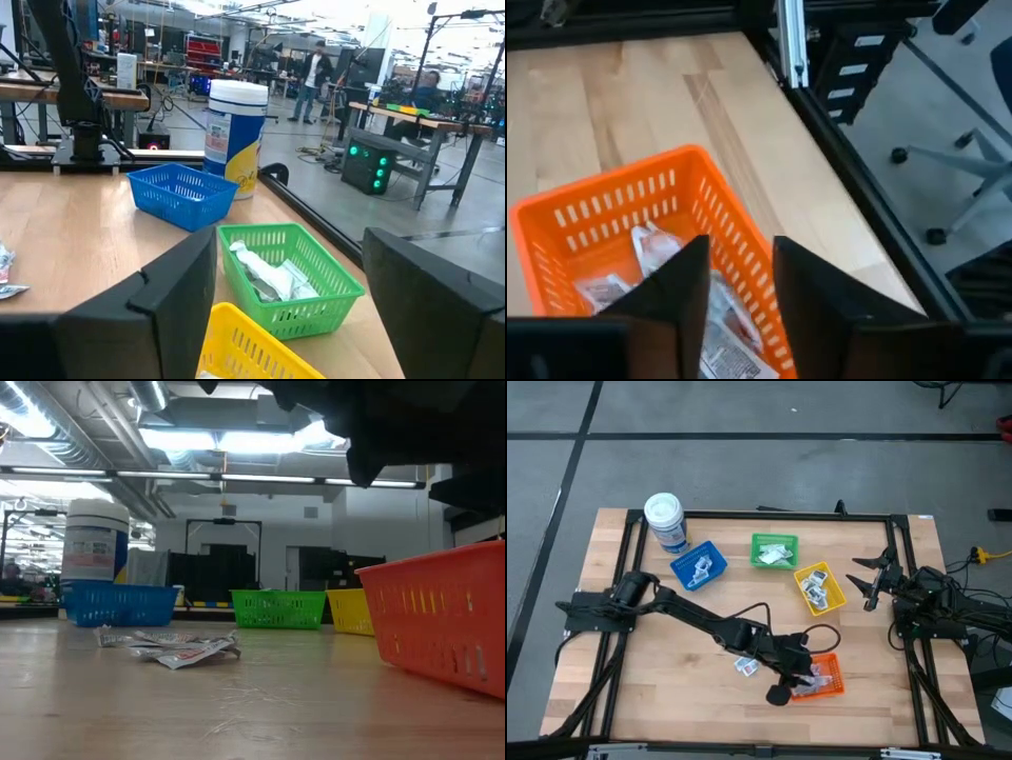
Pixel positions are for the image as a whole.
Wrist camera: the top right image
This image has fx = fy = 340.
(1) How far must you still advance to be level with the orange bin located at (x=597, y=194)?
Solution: Around 86 millimetres
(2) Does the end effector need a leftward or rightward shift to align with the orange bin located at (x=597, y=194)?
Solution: Left
